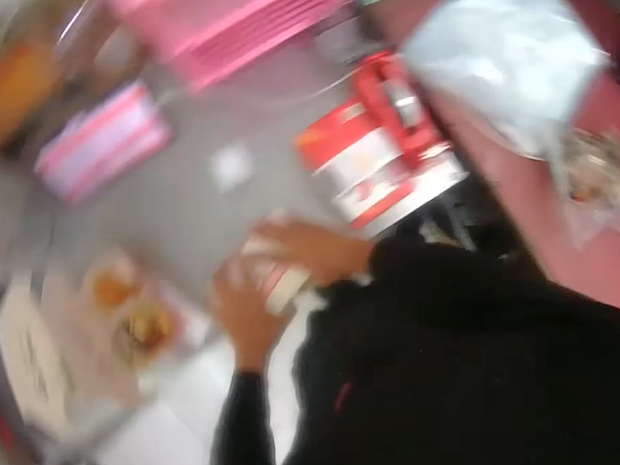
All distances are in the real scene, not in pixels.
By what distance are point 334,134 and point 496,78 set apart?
0.992ft

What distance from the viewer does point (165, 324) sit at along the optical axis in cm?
69.1

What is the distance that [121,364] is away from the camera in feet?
2.16

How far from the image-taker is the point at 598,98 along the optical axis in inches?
23.66

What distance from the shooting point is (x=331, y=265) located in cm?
65.8

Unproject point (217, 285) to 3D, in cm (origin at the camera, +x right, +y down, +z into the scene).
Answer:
(-14.7, 8.0, 63.6)

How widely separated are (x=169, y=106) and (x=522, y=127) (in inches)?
23.81

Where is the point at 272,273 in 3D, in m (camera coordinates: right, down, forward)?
(-0.059, 0.063, 0.638)

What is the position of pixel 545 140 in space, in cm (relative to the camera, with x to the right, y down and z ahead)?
(38.5, -15.9, 59.8)

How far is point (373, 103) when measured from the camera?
626mm

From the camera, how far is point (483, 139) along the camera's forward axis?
2.118ft

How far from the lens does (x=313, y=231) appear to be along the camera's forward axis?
2.133 feet

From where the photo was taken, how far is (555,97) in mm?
588

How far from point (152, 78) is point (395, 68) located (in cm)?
40.7

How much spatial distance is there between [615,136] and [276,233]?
0.61 m

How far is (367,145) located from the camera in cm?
63.2
